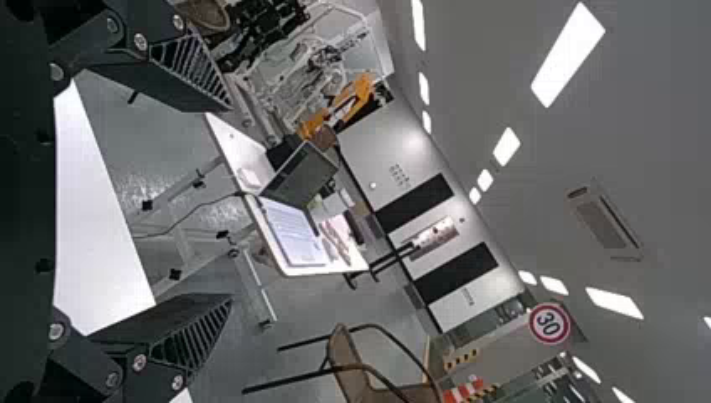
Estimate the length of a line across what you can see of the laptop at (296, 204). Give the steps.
True size ≈ 36.5 cm
Endpoints: (290, 264), (303, 143)
Size in the image = √((303 - 290)² + (264 - 143)²) = 122 px
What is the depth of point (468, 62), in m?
4.72
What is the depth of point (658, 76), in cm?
215.7
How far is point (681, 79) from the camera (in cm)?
203.0
